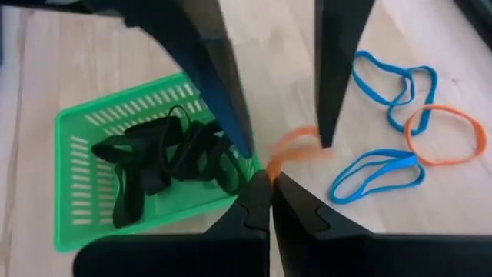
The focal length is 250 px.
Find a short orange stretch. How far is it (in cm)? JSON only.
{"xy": [480, 135], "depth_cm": 20.9}
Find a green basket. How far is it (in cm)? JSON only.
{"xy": [98, 119], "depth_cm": 22.0}
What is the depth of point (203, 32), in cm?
8.8
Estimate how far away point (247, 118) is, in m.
0.11
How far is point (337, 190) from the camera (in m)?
0.21
